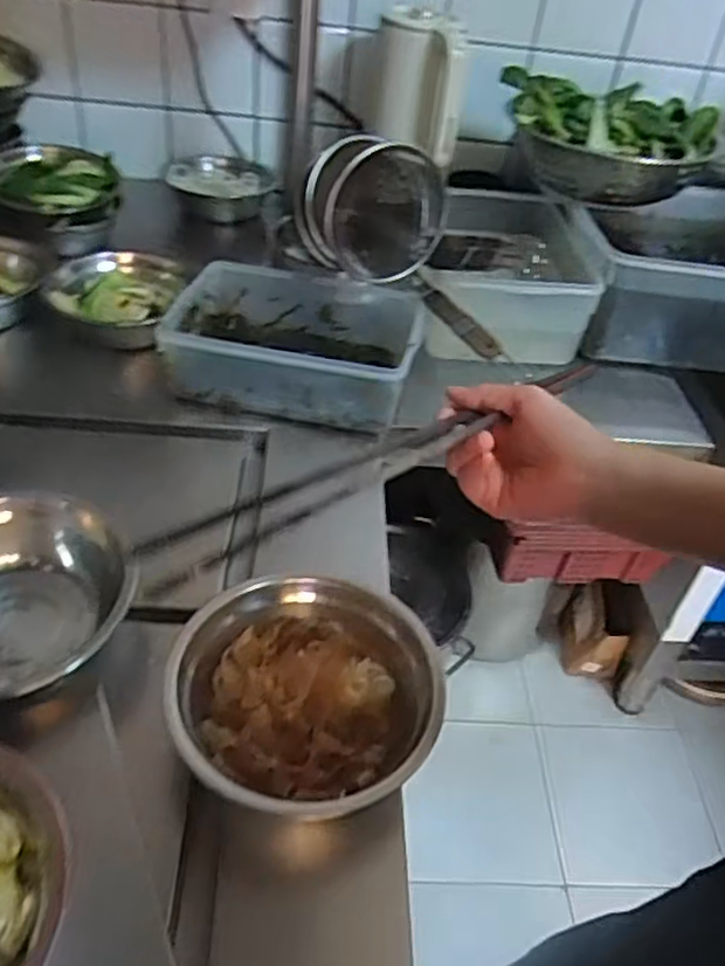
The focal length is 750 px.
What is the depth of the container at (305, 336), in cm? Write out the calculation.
Edges: (160, 322), (411, 369)
Real size ≈ 30.0 cm
Apparent size = √((411 - 160)² + (369 - 322)²) = 255 px
Distance = focal length · real size / apparent size = 750 · 30.0 / 255 = 88.2 cm
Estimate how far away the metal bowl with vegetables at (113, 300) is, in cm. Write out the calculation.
Edges: (41, 290), (182, 290)
Real size ≈ 17.6 cm
Apparent size = 182 - 41 = 141 px
Distance = focal length · real size / apparent size = 750 · 17.6 / 141 = 93.6 cm
